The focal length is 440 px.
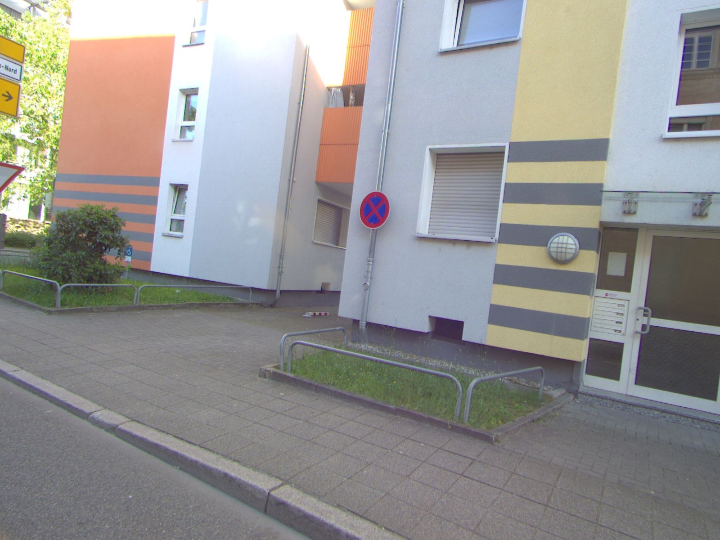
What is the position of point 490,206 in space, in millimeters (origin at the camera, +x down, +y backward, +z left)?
(-917, -6623, -1966)

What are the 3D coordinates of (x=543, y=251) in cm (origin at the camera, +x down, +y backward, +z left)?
(-24, -592, -249)

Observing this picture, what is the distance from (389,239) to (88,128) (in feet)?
45.0

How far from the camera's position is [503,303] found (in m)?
6.16

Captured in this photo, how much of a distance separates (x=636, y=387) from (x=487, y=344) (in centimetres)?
193

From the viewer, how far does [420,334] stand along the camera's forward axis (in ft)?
22.8

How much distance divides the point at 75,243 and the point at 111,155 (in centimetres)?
696

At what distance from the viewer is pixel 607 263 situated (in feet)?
19.2

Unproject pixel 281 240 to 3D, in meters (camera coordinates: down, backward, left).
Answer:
(-0.76, -12.23, 2.13)

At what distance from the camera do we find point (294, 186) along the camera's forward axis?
12.5 meters

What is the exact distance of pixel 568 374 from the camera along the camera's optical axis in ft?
18.9

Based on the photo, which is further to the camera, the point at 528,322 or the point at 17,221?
the point at 17,221

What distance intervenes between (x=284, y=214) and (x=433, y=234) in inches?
242

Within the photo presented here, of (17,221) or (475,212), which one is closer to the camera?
(475,212)

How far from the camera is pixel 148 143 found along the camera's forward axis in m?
14.4

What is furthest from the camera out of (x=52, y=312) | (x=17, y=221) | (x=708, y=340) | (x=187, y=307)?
(x=17, y=221)

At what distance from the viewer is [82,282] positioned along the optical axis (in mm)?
9297

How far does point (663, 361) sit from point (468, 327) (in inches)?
96.7

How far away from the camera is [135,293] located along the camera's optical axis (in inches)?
372

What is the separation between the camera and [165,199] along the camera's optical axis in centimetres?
1390

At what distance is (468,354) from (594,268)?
207 centimetres

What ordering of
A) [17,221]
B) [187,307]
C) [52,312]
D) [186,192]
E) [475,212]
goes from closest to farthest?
[475,212], [52,312], [187,307], [186,192], [17,221]

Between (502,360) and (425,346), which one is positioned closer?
(502,360)
